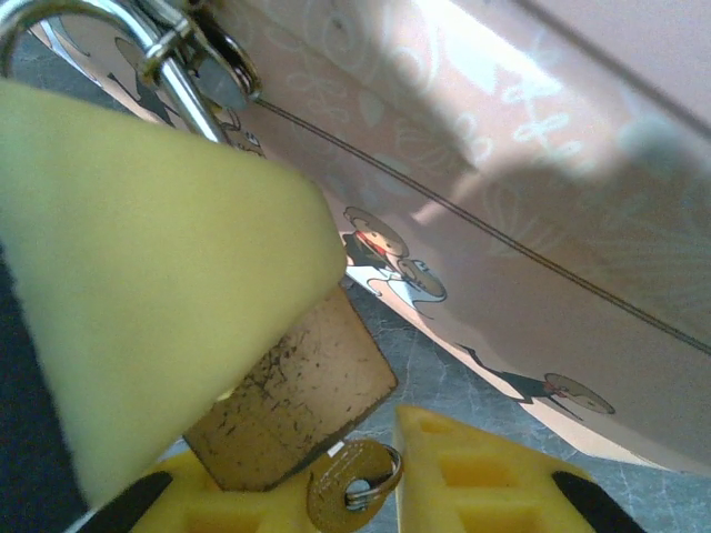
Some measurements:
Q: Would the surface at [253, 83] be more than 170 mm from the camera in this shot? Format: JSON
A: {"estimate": false}
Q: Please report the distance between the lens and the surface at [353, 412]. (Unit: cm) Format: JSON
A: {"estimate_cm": 6}
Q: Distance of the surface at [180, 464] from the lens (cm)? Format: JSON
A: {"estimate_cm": 7}
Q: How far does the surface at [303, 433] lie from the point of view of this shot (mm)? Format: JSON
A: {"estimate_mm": 61}
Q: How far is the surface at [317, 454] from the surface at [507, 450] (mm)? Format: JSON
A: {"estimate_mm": 32}
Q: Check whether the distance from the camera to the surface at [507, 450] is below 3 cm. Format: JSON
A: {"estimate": false}
